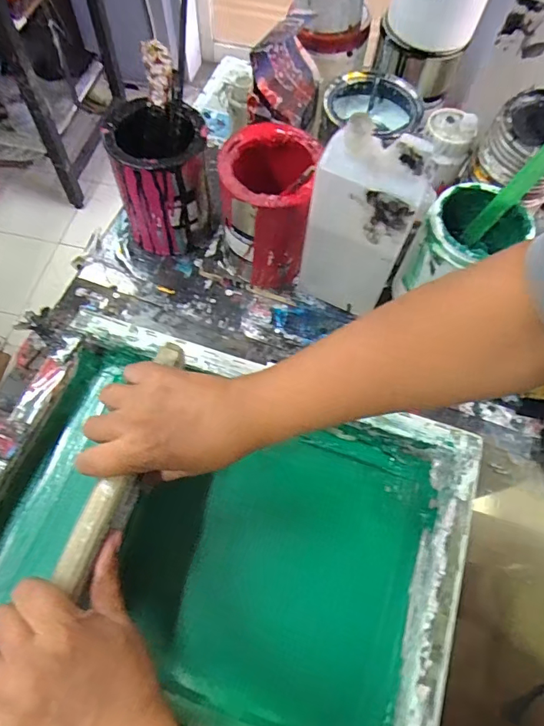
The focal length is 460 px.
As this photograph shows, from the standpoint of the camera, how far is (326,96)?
518 mm

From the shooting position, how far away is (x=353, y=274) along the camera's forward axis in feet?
1.616

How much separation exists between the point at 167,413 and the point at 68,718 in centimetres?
19.6

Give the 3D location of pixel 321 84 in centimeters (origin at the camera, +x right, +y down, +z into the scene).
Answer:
(5.8, -33.1, 55.2)

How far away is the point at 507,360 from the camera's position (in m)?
0.278

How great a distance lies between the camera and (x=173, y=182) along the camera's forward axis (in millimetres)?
496

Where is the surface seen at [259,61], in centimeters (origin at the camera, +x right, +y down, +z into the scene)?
(-1.3, -31.9, 49.1)

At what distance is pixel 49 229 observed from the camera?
1693mm

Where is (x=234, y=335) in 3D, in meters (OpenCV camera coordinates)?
(-0.046, -0.034, 0.559)

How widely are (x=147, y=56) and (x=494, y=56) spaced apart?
0.415 metres

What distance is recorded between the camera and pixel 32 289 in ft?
5.711

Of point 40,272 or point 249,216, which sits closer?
point 249,216

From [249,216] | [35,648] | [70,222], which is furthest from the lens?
[70,222]

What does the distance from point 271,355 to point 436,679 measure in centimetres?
34.4

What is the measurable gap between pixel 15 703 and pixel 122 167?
0.457 metres

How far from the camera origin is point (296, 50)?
519 millimetres

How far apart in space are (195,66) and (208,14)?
0.649 feet

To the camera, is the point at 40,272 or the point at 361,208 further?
the point at 40,272

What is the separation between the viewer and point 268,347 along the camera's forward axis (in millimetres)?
553

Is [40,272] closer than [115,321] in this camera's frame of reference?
No

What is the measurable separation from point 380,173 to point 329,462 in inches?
11.02

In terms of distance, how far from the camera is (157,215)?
540mm

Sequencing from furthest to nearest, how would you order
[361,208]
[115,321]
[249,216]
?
[115,321] > [249,216] > [361,208]
